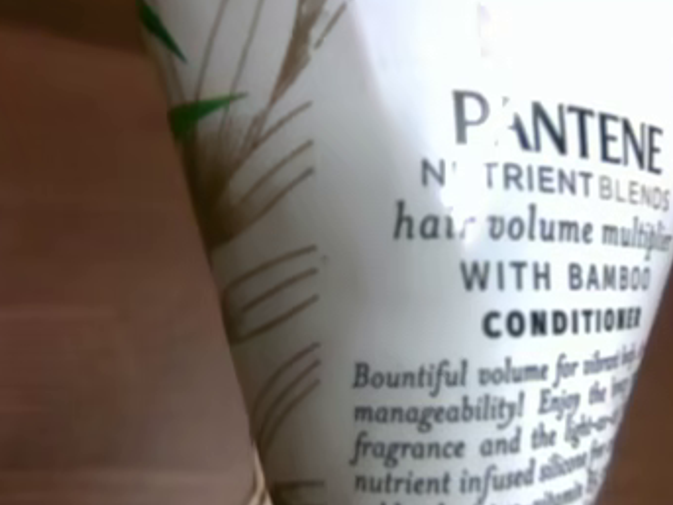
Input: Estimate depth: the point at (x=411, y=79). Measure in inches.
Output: Approximately 2.1 in.
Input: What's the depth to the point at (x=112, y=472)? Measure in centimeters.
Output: Looks like 47.0 cm.
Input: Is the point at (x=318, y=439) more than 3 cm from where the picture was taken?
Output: Yes.
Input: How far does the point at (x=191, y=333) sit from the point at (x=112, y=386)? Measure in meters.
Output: Close to 0.069 m.
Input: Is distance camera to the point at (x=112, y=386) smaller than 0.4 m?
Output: No.
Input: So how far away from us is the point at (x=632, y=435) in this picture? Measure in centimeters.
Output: 61.1 cm from the camera.
